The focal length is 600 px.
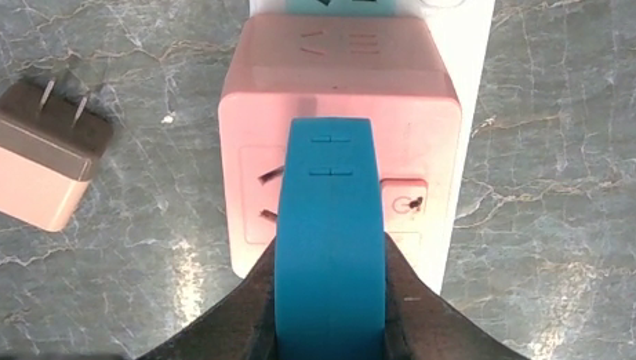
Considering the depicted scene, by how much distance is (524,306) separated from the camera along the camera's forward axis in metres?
0.301

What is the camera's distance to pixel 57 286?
11.45 inches

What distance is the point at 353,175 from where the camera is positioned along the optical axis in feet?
0.369

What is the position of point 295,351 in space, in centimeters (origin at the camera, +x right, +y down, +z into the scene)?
(-0.4, 2.8, 10.0)

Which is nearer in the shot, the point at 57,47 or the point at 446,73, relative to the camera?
the point at 446,73

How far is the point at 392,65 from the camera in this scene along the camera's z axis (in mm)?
156

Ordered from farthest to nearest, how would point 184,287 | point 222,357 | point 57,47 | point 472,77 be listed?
point 184,287
point 57,47
point 472,77
point 222,357

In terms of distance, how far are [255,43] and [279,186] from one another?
0.042 metres

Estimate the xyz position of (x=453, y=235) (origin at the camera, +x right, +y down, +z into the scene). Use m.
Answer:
(0.063, 0.026, 0.276)

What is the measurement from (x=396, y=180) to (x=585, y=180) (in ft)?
0.479

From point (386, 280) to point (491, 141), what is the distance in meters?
0.154

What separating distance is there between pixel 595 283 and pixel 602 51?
124 millimetres

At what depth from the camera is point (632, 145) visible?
250mm

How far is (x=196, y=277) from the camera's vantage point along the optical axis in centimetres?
28.9

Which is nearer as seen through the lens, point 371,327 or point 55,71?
point 371,327

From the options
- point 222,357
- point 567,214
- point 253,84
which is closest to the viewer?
point 222,357

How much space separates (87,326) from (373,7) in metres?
0.221

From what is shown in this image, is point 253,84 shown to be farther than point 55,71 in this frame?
No

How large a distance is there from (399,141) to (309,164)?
1.51 inches

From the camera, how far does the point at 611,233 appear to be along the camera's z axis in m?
0.276

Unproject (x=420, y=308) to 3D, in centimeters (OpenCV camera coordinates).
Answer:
(1.7, 2.1, 9.7)

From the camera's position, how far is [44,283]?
0.290 meters

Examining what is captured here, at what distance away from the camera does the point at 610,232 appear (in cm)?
27.6
